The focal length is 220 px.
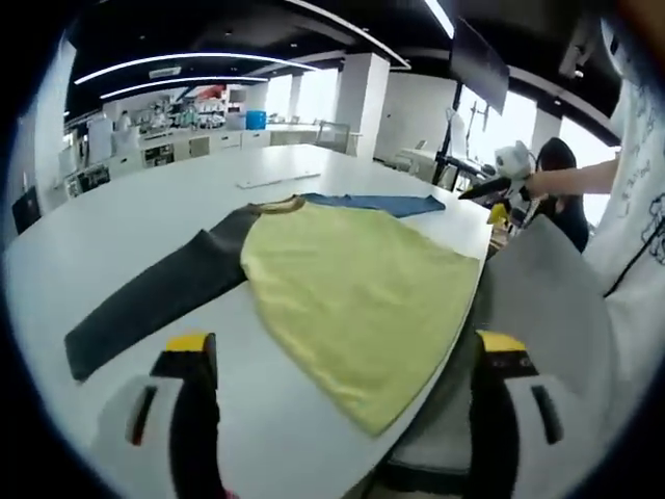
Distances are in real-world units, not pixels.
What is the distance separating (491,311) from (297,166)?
0.77m

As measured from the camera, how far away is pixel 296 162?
84.1 cm

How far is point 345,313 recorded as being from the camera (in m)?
0.25

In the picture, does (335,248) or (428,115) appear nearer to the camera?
(335,248)

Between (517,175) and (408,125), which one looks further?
(408,125)

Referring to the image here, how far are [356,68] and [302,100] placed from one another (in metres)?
2.39

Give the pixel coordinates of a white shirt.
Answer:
(634, 208)

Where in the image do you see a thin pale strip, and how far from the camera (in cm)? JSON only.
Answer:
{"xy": [275, 181], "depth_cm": 60.9}

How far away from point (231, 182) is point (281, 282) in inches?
17.75

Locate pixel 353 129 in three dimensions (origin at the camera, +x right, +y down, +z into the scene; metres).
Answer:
(0.255, -2.388, 4.182)

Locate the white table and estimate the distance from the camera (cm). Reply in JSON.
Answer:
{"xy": [156, 208], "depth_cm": 39.0}

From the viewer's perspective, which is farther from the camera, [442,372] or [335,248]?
[335,248]

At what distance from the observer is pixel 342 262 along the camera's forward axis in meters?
0.33

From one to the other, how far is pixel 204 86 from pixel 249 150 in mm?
6594

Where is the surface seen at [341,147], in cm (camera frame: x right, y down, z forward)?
(-0.5, -136.2, 291.5)

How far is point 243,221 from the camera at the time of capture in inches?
15.10

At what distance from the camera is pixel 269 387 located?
0.16 m

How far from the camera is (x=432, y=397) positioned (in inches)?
6.56

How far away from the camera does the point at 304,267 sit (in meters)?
0.31

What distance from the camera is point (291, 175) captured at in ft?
2.24
